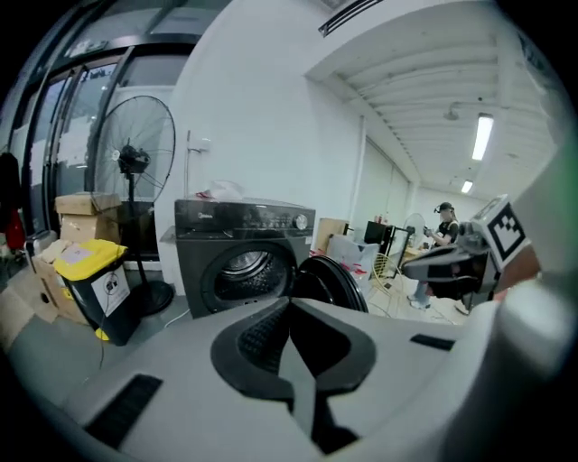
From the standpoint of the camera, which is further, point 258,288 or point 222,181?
point 258,288

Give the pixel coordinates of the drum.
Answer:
(244, 271)

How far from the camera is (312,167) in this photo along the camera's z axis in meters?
1.48

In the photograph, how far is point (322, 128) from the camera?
1.39 metres

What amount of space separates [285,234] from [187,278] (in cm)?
44.5

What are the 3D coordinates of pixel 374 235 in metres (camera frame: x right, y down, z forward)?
(1.536, 0.085, 2.198)

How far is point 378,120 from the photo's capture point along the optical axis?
1.75m

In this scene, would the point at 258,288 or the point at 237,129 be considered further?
the point at 237,129

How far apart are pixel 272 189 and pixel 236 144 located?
0.54 m

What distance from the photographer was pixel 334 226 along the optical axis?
6.151 feet

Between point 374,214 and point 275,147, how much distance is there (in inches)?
103.53

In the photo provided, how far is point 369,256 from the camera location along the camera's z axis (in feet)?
5.20

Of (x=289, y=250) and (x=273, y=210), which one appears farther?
(x=289, y=250)

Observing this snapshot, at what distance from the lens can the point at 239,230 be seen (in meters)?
0.49

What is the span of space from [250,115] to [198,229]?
1.19 meters

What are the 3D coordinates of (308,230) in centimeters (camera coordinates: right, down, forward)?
(9.9, -0.3, 66.6)

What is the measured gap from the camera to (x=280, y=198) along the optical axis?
1.38 metres

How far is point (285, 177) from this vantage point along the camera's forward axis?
4.416ft
